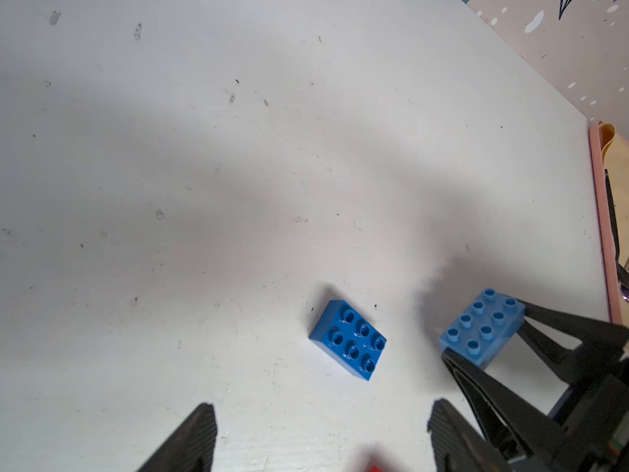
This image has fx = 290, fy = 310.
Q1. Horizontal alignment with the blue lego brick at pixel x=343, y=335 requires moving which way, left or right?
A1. right

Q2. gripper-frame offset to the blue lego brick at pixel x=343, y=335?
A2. right: 0.6 in, then down: 1.8 in, then forward: 3.4 in

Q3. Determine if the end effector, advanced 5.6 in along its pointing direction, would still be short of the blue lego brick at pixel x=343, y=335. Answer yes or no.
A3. no

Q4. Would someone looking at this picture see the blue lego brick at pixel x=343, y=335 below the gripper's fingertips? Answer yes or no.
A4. no

